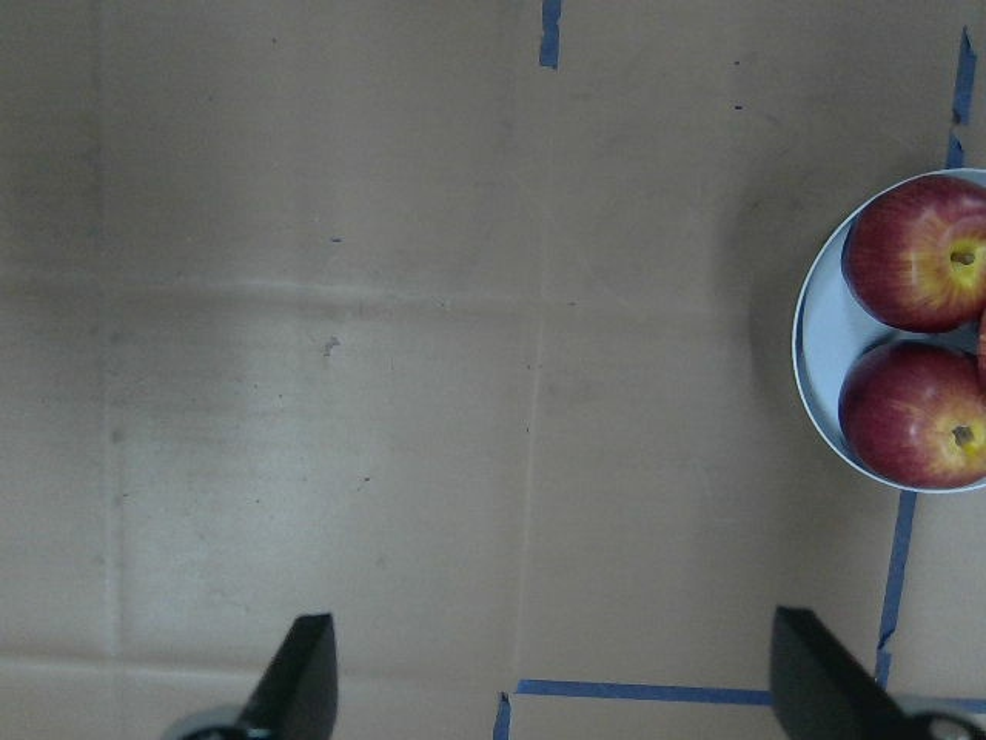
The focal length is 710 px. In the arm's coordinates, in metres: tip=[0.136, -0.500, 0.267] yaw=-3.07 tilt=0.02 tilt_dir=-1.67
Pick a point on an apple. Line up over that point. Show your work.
Apple: pixel (915, 242)
Going straight down, the gripper lands at: (517, 434)
Gap right in the picture ≈ 0.190 m
Gap up in the picture ≈ 0.103 m
Picture right, in the arm's axes = (cos(yaw), sin(yaw)) = (cos(-3.07), sin(-3.07)) = (-0.997, -0.072)
Picture up, in the arm's axes = (-sin(yaw), cos(yaw)) = (0.072, -0.997)
Move = gap right × picture right + gap up × picture up = 0.190 × (-0.997, -0.072) + 0.103 × (0.072, -0.997) = (-0.182, -0.116) m
Goal = tip + move = (0.136, -0.500) + (-0.182, -0.116) = (-0.046, -0.616) m
Length of the move = √((-0.182)² + (-0.116)²) = 0.216 m
Lined up already (within 0.02 m)? 0.216 ≥ 0.02, so no
